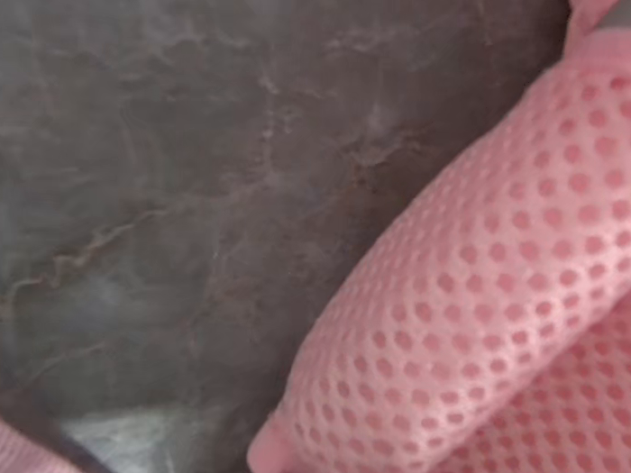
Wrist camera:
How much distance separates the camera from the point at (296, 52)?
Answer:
Somewhere near 9.5 cm.
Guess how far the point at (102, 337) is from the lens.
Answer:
9.6 cm or so.
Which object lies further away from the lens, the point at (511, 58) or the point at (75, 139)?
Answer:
The point at (511, 58) is farther.
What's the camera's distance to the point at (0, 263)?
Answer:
Looks like 8.6 cm.
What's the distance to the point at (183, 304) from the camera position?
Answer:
10.0 cm from the camera.
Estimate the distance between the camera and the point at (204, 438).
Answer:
Around 10.9 cm.
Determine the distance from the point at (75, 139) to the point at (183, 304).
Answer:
Straight line: 3.0 cm.
